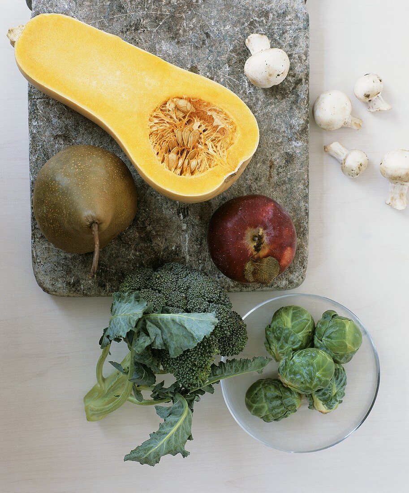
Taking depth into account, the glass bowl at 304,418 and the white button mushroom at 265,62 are 32.2cm apart.
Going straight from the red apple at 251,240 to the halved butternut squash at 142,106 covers 14.3cm.
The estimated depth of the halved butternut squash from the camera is 55.0cm.
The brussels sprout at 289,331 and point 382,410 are 14.3cm apart.
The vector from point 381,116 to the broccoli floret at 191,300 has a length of 25.6cm.
